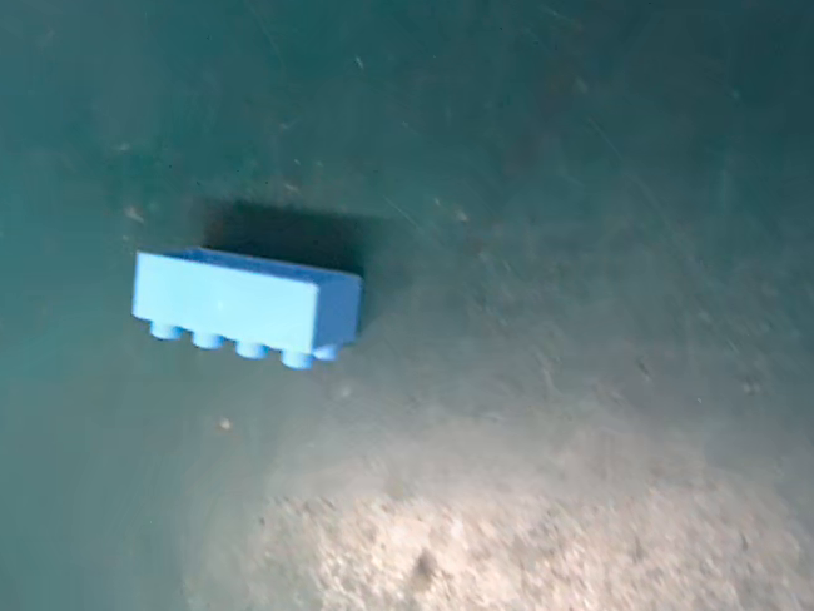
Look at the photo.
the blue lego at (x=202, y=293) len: 0.069 m.
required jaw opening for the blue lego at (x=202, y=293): 0.026 m.
